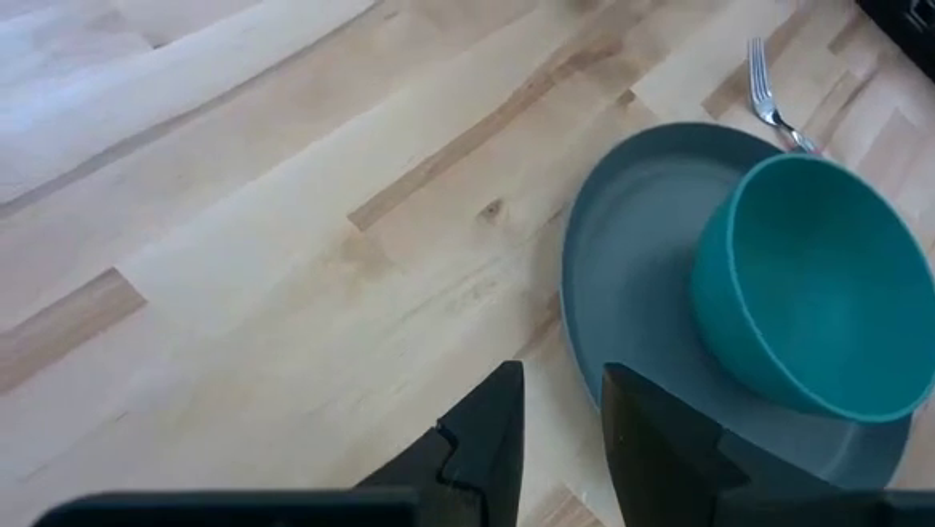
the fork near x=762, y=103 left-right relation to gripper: Right.
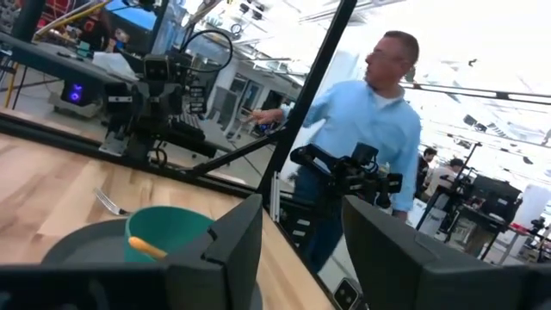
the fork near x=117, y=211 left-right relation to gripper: Left.
